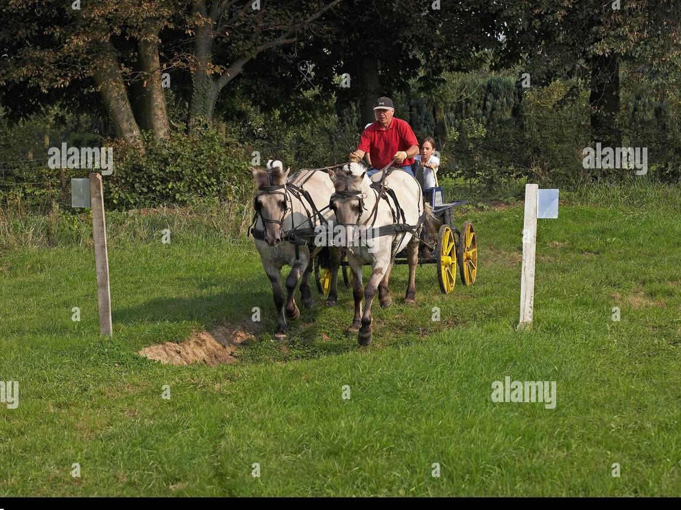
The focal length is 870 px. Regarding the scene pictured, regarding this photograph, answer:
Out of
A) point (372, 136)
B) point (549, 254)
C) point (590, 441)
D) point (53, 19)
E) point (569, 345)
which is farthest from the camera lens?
point (53, 19)

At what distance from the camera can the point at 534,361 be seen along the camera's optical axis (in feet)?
28.4

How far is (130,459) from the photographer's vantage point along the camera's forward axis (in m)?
6.72

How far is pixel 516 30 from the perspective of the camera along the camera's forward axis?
21.1 metres

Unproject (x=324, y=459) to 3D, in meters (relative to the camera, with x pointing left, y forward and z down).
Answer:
(0.12, 6.48, 1.53)

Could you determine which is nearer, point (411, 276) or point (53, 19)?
point (411, 276)

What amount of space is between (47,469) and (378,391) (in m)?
2.92

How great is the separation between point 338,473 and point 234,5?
765 inches

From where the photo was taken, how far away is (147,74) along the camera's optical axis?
20772 millimetres

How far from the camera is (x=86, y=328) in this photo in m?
10.7

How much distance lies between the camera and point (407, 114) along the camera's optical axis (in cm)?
2774

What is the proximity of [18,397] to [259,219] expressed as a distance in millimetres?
3912

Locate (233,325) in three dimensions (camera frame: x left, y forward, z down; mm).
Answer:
(1403, 11383, 925)

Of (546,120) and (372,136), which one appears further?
(546,120)

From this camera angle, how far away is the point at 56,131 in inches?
1538

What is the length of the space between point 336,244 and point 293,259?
4.25ft

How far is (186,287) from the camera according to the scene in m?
13.1

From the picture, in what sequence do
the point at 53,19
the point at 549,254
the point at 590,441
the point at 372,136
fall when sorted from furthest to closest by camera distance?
the point at 53,19 > the point at 549,254 > the point at 372,136 > the point at 590,441

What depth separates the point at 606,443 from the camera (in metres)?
6.68

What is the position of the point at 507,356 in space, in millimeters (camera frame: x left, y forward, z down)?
(-1703, 8836, 1031)

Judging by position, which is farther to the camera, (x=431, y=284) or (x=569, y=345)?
(x=431, y=284)

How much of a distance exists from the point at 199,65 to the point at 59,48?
329 cm

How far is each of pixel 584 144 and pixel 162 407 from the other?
1572 cm
